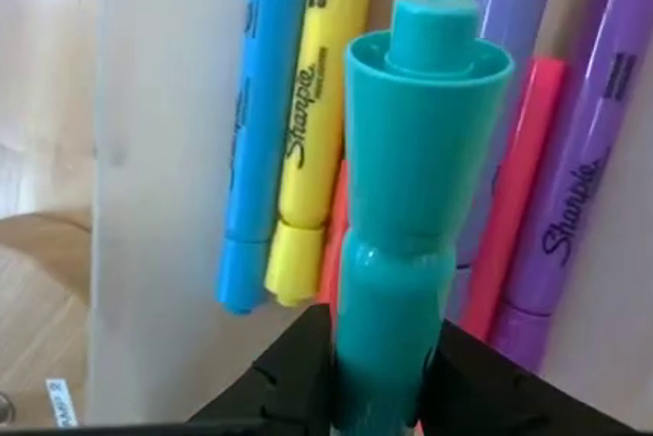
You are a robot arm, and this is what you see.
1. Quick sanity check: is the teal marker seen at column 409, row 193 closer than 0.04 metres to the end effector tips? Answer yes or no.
no
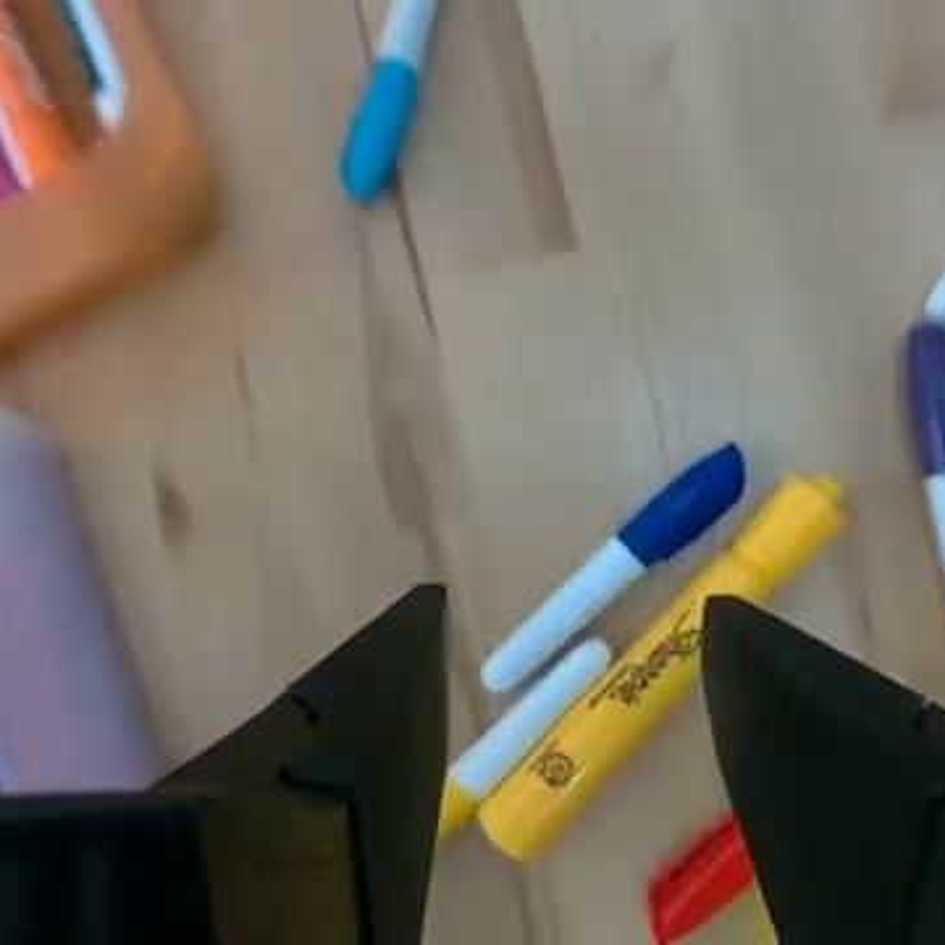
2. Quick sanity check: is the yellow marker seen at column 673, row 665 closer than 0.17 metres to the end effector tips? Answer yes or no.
yes
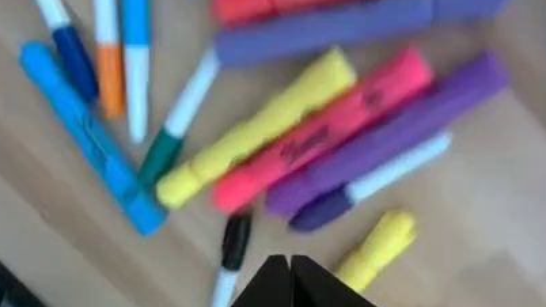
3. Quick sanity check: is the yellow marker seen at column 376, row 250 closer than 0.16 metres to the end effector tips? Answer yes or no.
yes
